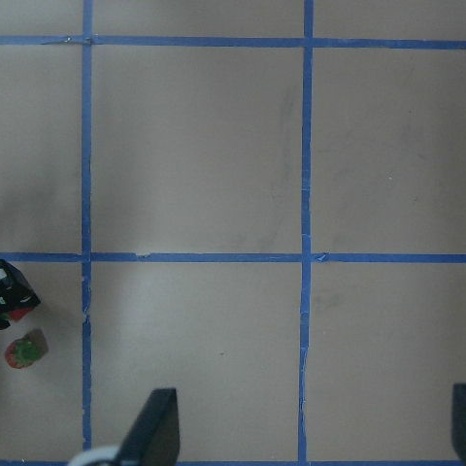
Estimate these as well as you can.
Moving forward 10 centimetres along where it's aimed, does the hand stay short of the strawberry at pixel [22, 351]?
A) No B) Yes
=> B
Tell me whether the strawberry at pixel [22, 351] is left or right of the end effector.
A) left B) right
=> A
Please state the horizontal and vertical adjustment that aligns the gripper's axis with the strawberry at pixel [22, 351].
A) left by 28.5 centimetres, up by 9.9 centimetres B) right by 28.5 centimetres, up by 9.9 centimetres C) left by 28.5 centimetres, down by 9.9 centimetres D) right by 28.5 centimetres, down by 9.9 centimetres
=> C
